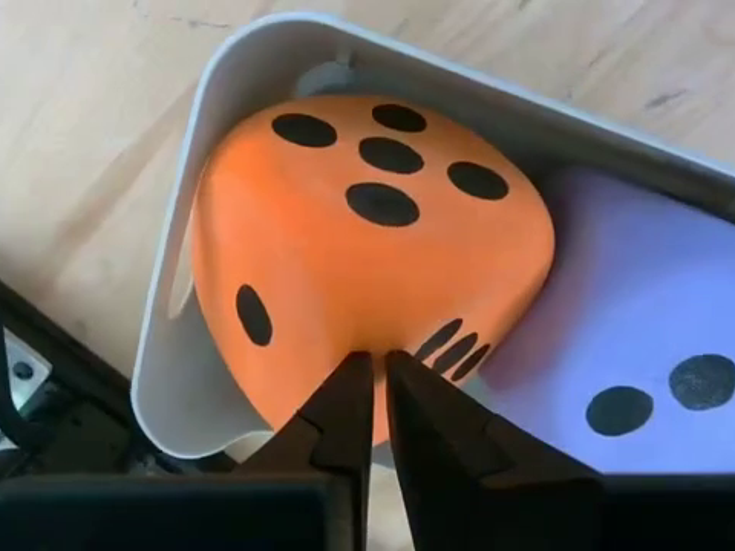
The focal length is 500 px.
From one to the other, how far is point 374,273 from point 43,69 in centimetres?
16.5

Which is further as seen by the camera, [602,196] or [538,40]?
[538,40]

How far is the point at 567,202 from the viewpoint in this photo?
0.143 m

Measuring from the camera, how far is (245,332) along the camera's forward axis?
0.127 metres

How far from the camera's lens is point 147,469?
23.0 cm

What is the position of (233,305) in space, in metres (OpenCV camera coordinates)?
(-0.035, 0.008, 0.128)

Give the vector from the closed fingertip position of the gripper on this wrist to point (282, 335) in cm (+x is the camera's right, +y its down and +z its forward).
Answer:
(-2.2, -0.6, 0.8)

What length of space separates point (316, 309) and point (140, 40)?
138 millimetres

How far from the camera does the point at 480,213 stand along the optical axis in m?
0.126

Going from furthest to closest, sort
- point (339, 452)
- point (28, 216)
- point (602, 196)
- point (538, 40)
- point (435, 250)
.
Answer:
1. point (28, 216)
2. point (538, 40)
3. point (602, 196)
4. point (435, 250)
5. point (339, 452)

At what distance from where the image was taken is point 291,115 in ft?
0.440

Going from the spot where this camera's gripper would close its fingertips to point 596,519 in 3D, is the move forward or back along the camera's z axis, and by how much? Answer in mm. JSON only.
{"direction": "back", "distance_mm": 73}

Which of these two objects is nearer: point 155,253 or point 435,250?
point 435,250

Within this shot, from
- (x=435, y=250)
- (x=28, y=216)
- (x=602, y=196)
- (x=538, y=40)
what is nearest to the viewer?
(x=435, y=250)

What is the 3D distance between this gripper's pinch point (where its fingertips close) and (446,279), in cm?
2.6

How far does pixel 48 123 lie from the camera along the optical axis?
18.9 cm

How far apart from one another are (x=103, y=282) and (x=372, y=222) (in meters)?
0.160

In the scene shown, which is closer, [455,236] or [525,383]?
[455,236]

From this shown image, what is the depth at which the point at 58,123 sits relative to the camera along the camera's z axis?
18.9 cm

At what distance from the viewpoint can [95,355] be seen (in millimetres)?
230

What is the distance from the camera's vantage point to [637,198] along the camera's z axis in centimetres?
13.1

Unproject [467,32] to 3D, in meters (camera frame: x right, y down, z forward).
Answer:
(0.035, -0.086, 0.178)

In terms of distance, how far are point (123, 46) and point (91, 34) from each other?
1.3cm

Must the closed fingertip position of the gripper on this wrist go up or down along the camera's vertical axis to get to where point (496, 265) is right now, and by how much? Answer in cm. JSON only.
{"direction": "up", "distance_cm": 2.3}

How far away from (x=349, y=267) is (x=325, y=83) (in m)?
0.097

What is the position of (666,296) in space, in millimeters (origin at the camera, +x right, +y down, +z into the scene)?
(72, 5, 126)

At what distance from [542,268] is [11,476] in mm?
200
